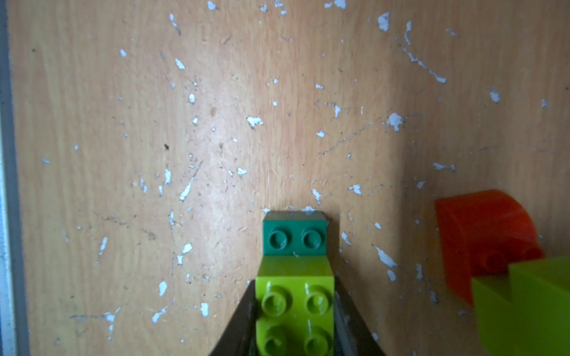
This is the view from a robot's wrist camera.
Is the spot at pixel (109, 31) less than 9cm away from where the picture was taken?
a. Yes
b. No
Answer: b. No
Between the spot at pixel (256, 280) and the spot at pixel (349, 256), how much farther out is the latter?
a. 7cm
b. 4cm
c. 13cm
d. 24cm
Answer: b. 4cm
the depth at the spot at pixel (259, 299)?
a. 2cm
b. 4cm
c. 8cm
d. 5cm
Answer: c. 8cm
Please tell me whether the spot at pixel (129, 170) or the spot at pixel (516, 238) is farther from the camera.
a. the spot at pixel (516, 238)
b. the spot at pixel (129, 170)
Answer: b. the spot at pixel (129, 170)
